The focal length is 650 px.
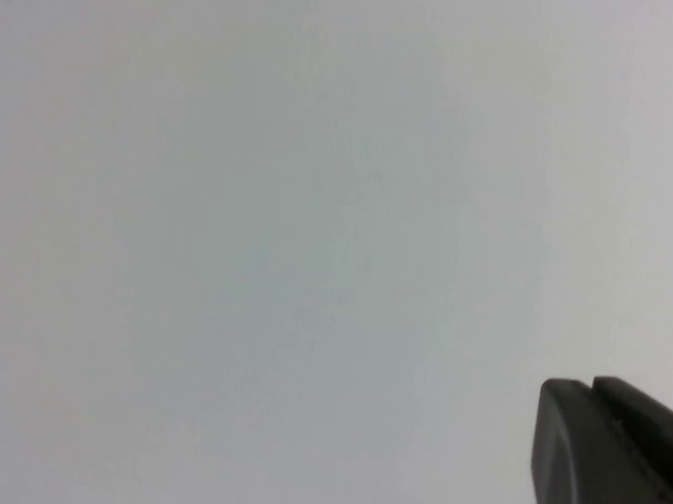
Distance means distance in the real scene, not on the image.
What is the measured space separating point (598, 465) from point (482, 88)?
0.334 meters

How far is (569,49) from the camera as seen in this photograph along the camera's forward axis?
38.4 centimetres

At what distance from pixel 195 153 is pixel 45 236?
0.106 meters

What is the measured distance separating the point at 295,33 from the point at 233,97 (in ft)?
0.170

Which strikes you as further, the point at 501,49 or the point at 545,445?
the point at 501,49

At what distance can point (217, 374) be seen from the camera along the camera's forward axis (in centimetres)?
41.3

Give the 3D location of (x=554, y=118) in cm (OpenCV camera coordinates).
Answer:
(13.0, -8.0, 39.1)

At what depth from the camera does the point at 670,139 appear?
394mm

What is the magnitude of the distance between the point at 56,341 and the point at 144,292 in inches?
2.52

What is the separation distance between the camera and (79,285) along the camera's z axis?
1.323 ft

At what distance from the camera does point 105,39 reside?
38.2 cm

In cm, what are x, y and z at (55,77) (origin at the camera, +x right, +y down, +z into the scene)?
(-16.5, -10.3, 38.5)

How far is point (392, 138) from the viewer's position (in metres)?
0.392

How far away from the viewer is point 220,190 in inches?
15.58

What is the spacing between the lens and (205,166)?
39.4 cm

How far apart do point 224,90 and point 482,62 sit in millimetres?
152

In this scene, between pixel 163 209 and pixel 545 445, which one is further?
pixel 163 209

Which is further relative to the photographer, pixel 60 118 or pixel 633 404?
pixel 60 118

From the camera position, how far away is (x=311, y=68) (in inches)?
15.16

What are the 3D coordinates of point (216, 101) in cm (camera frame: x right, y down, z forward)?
(-7.1, -9.0, 38.8)

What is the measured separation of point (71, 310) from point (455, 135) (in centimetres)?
26.0
